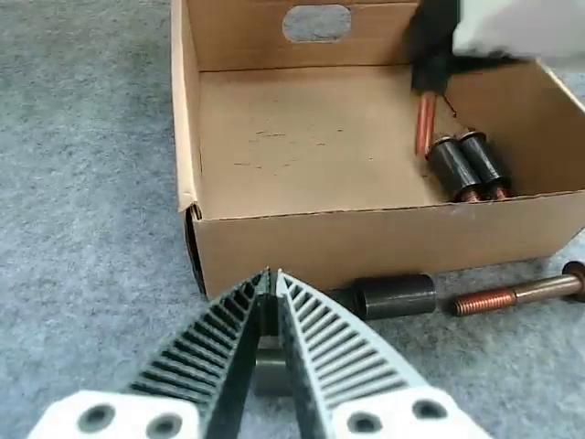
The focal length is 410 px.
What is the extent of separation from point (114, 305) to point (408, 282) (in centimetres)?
13.3

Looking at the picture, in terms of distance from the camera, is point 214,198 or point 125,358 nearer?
point 125,358

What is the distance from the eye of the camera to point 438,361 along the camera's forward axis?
180 mm

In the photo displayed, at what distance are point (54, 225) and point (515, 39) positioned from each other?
224 millimetres

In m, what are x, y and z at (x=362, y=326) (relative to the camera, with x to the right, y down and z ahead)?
(0.017, 0.026, 0.100)

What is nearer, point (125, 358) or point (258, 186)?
point (125, 358)

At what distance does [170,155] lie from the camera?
0.247 meters

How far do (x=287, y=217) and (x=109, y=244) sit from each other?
0.108m

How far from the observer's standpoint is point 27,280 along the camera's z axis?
0.192 m

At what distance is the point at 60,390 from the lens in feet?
0.535

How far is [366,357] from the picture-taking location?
9.1 cm

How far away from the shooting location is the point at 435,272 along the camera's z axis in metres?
0.203

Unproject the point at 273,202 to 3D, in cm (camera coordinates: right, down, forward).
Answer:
(-1.0, -0.9, 22.8)

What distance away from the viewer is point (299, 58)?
11.86 inches

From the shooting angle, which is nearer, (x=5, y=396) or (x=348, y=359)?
(x=348, y=359)

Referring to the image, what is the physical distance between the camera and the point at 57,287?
190 mm

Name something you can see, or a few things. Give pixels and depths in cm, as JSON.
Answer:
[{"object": "dark cylinder", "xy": [267, 366], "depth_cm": 16.3}, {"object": "bolt shaft", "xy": [425, 123], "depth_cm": 23.3}, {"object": "loose black sleeve", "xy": [392, 294], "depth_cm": 18.2}]

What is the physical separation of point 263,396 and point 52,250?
4.92 inches
